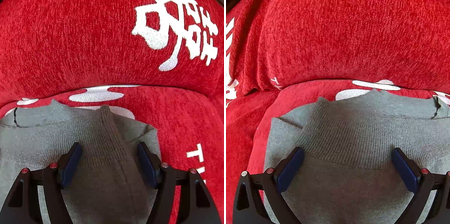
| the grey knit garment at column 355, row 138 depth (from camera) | 11.6 cm |
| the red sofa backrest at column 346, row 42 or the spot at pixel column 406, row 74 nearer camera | The red sofa backrest at column 346, row 42 |
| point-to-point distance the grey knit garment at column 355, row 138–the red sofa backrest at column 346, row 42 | 12.7 cm |
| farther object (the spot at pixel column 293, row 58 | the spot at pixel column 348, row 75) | The spot at pixel column 348, row 75 |
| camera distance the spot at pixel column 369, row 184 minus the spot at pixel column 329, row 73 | -10.8 cm |
